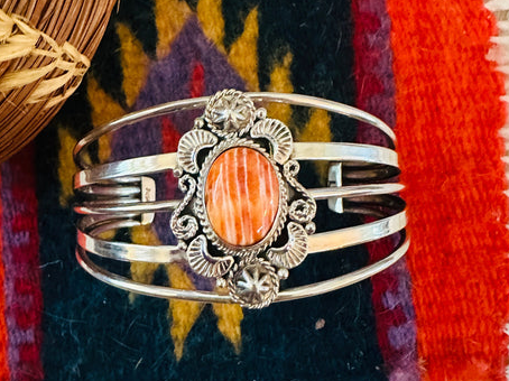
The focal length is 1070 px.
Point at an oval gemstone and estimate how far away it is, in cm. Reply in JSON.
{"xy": [241, 196], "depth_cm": 19.5}
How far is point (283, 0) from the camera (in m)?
0.237
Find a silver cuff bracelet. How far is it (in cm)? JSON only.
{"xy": [238, 200], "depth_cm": 19.5}
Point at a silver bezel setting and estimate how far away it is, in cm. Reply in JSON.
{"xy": [193, 217], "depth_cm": 19.9}
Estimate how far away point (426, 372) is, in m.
0.233
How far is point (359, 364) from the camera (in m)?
0.232
